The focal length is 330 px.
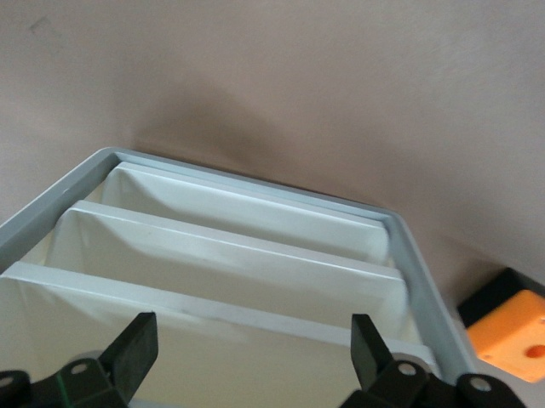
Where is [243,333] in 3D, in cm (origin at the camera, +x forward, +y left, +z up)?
(18.5, 1.8, -7.1)

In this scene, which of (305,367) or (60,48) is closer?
(305,367)

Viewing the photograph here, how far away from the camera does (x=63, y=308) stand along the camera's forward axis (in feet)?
0.609

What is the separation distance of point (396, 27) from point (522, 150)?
0.494ft

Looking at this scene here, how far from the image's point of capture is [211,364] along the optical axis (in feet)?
0.666

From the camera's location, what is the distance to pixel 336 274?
24.5cm

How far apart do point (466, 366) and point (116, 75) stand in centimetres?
32.5

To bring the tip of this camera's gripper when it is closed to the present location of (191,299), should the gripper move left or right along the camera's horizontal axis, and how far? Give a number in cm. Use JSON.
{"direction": "left", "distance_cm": 3.8}

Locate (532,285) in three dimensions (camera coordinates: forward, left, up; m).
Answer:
(0.327, -0.258, -0.078)

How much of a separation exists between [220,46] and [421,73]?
0.518 ft

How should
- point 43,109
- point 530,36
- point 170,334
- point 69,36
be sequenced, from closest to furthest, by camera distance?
point 170,334 → point 530,36 → point 69,36 → point 43,109

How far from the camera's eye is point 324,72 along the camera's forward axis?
10.20 inches

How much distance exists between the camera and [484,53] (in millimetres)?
241

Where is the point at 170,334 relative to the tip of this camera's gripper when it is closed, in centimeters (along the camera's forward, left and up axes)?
(2.6, 5.0, -1.1)

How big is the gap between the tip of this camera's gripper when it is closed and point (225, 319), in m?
0.025

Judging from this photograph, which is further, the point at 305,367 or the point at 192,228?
the point at 192,228

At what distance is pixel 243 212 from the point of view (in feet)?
0.998

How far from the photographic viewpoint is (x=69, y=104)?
29.4 cm

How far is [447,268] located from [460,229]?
51 mm

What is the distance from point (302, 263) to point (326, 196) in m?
0.092

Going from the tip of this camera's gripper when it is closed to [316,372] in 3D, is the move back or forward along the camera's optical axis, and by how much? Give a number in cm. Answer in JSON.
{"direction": "forward", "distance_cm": 3.4}

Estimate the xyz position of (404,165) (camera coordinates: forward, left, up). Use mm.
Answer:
(293, -115, 38)

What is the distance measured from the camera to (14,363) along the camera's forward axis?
7.95 inches

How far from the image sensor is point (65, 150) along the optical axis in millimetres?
319

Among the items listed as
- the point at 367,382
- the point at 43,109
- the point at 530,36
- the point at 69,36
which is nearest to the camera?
the point at 367,382

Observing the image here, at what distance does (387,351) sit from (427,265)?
0.860ft

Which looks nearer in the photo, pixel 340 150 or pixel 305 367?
pixel 305 367
